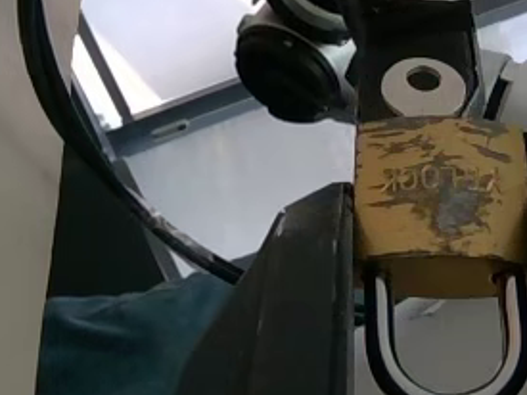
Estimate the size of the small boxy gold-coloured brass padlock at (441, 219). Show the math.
Real size ≈ 2.4 cm
Endpoints: (441, 117), (441, 296)
Size in the image = 296 - 117 = 179 px
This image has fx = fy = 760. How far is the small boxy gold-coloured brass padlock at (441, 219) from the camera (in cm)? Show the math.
Depth = focal length * real size / size in the image = 760 * 2.4 / 179 = 10.2 cm
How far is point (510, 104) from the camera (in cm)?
35.0
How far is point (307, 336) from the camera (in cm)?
6.8
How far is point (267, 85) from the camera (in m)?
0.408
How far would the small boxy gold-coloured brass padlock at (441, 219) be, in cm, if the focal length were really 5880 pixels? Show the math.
Depth = focal length * real size / size in the image = 5880 * 2.4 / 179 = 78.8 cm
